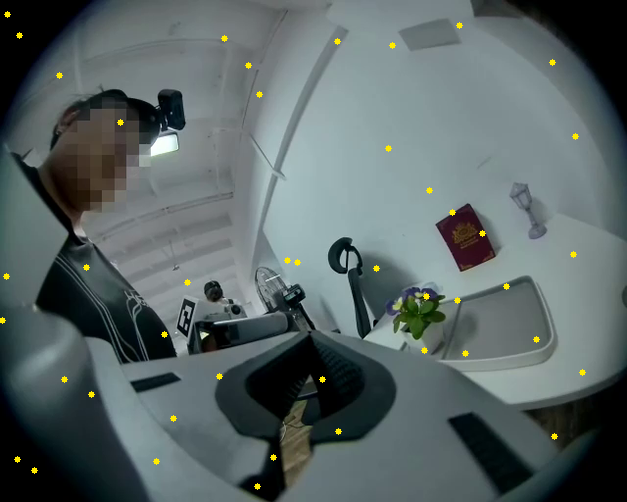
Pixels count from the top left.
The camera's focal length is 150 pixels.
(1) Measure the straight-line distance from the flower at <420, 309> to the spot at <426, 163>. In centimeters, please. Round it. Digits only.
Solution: 58
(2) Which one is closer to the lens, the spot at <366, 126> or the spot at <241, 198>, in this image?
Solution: spot at <366, 126>
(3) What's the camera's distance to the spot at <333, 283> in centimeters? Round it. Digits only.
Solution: 119
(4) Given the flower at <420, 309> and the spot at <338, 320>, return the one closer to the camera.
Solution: flower at <420, 309>
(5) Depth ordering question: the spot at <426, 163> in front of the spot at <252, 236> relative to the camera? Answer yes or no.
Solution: yes
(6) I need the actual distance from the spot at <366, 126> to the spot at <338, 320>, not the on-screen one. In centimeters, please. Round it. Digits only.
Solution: 145
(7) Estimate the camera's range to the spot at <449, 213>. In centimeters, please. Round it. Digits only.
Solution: 46
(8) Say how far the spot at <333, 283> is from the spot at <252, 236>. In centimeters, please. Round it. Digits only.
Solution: 167
